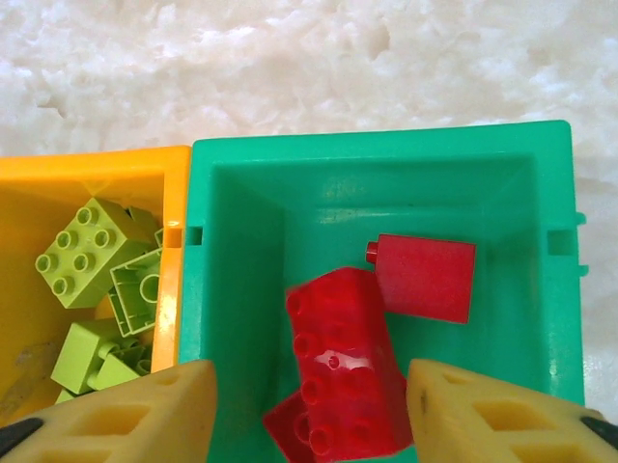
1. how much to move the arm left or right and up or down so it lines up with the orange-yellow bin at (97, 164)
8.4 cm left, then 3.3 cm up
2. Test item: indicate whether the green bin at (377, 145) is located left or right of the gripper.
right
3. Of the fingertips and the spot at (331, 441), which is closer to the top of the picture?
the fingertips
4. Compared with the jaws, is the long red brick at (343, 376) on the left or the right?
right
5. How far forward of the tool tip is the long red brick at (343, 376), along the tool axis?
2.8 cm
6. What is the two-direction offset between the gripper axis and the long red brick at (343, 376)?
1.1 cm right, then 2.9 cm down
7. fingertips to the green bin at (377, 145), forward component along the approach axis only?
5.1 cm
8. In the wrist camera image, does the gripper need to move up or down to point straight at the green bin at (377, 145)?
up
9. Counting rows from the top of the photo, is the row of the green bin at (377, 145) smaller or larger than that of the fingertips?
smaller
